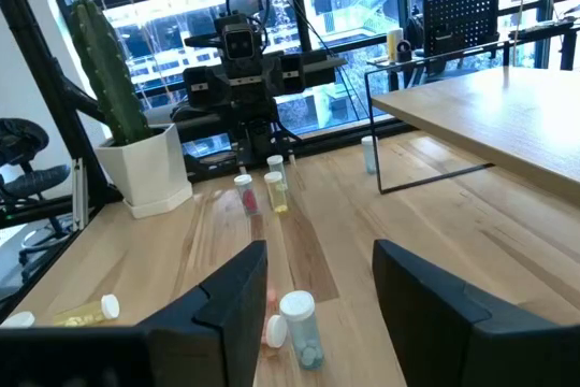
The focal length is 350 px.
Input: Would the white cap at [296, 305] make it through a 6 cm-wide passage? (yes/no)
Output: yes
Input: Distance of the white cap at [296, 305] relative to the yellow bottle at [90, 313], in centimetres? Roughly is fine.
Output: ~28 cm
